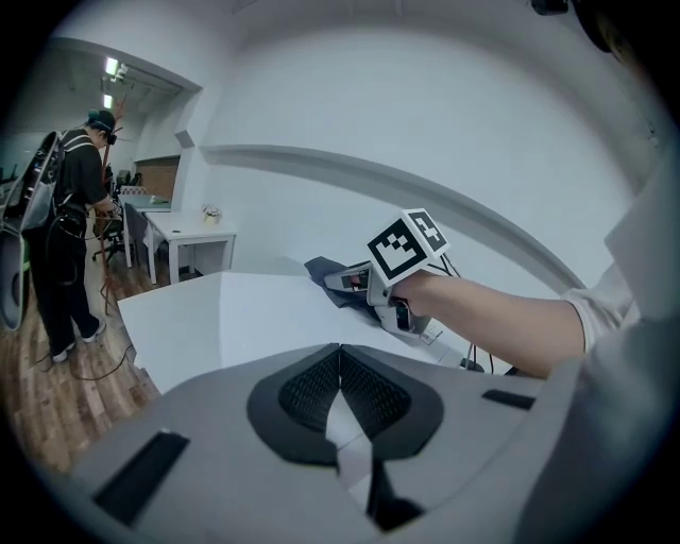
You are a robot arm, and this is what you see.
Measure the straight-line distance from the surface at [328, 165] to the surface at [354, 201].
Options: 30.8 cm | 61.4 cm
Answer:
30.8 cm
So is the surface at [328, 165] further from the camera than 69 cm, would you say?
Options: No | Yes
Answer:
Yes
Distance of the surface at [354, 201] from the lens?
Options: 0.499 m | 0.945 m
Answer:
0.945 m
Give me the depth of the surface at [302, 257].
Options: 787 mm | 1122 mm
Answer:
1122 mm
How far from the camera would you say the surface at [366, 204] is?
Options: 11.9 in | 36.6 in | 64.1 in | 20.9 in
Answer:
36.6 in
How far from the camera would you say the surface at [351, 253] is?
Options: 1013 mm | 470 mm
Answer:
1013 mm
